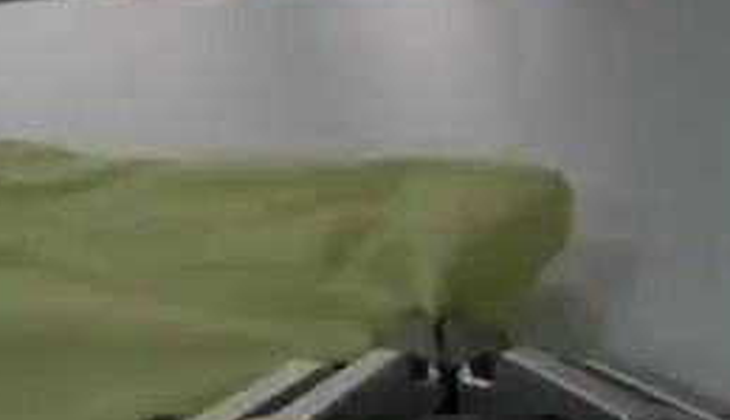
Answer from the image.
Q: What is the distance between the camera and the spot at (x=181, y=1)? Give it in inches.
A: 23.7
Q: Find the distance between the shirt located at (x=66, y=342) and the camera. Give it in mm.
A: 283
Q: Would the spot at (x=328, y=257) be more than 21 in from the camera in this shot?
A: nope
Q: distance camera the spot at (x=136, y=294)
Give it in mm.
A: 302
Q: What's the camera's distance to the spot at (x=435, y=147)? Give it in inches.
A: 13.8
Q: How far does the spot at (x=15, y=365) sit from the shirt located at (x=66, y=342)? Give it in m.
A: 0.016
